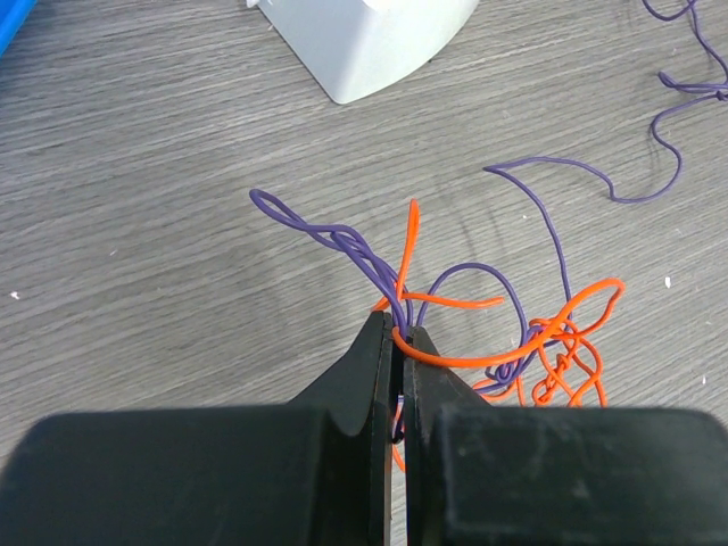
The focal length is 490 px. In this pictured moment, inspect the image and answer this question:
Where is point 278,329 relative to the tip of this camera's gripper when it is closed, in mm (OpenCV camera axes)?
(-47, 6, 66)

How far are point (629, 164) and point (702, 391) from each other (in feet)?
0.448

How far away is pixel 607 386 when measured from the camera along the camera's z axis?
0.817ft

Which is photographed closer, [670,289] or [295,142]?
[295,142]

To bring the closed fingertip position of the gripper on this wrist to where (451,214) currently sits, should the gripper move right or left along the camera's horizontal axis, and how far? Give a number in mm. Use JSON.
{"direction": "right", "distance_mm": 31}

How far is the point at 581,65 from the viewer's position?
9.87 inches

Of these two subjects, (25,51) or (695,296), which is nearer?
(25,51)

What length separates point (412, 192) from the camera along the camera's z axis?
0.229 m

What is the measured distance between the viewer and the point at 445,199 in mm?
233

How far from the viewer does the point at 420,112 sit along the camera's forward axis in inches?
9.10

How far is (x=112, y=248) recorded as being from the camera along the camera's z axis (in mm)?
203

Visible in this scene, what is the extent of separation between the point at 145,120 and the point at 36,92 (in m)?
0.038

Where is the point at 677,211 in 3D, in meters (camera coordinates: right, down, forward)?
(0.177, -0.035, 0.262)

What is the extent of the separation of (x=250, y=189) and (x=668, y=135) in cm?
22.9

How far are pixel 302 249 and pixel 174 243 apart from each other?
0.051 meters

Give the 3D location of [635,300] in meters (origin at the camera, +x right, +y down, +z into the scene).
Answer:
(0.148, 0.015, 0.254)

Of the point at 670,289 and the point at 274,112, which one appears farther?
the point at 670,289

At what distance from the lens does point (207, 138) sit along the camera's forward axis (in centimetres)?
21.1

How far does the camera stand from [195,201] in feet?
0.687

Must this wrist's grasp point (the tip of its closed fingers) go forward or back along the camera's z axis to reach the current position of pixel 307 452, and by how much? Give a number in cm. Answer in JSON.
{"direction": "back", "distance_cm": 11.5}

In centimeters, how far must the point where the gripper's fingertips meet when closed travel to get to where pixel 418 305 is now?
8.1

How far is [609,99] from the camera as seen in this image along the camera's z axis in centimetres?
25.4

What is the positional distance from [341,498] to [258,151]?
7.40 inches

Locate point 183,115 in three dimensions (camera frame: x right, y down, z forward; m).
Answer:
(-0.074, -0.065, 0.209)

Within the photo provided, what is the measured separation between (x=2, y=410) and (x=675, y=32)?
37.2cm
